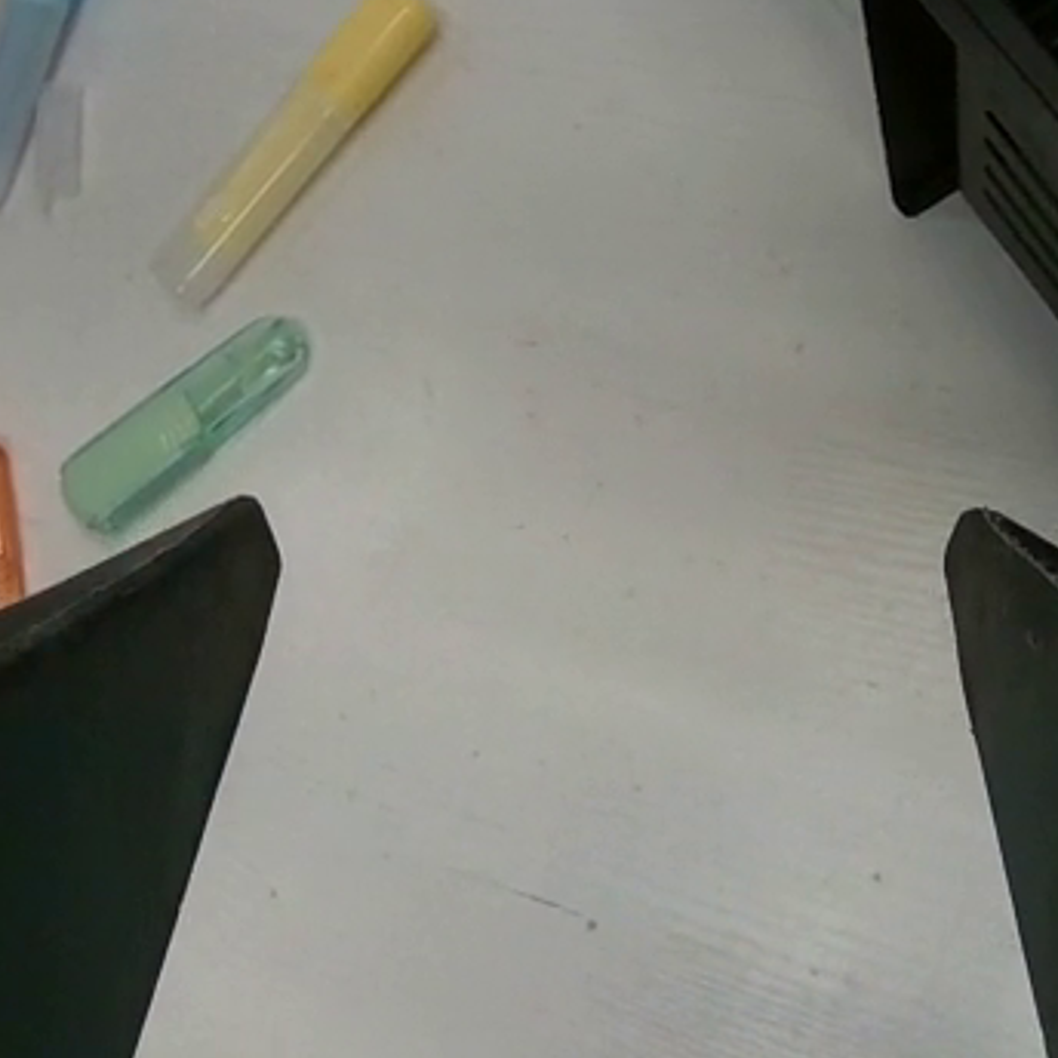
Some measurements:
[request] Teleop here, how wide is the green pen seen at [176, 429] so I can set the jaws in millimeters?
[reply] 25 mm
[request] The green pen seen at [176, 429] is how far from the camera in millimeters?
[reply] 355 mm
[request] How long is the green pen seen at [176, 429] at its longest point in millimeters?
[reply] 87 mm
